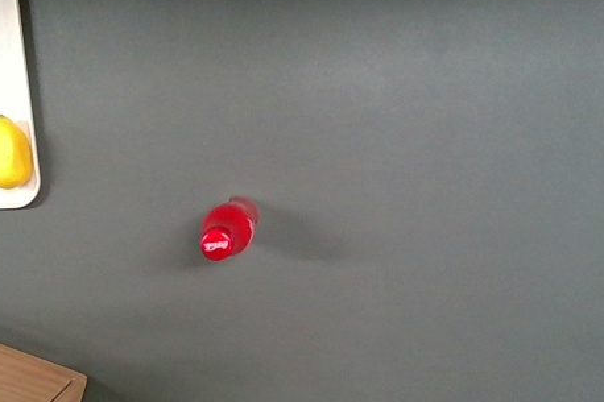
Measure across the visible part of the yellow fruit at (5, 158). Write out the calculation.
Actual size ≈ 7.9 cm
Endpoints: (5, 117), (5, 187)
Apparent size = 187 − 117 = 70 px
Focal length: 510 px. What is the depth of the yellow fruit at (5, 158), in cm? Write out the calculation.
Distance = focal length × actual size ÷ apparent size = 510 × 7.9 ÷ 70 = 57.6 cm
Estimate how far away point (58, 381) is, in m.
0.632
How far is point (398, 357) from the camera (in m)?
0.653
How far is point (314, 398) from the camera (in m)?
0.668
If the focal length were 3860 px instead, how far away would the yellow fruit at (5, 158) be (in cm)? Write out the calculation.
Distance = focal length × actual size ÷ apparent size = 3860 × 7.9 ÷ 70 = 435.6 cm
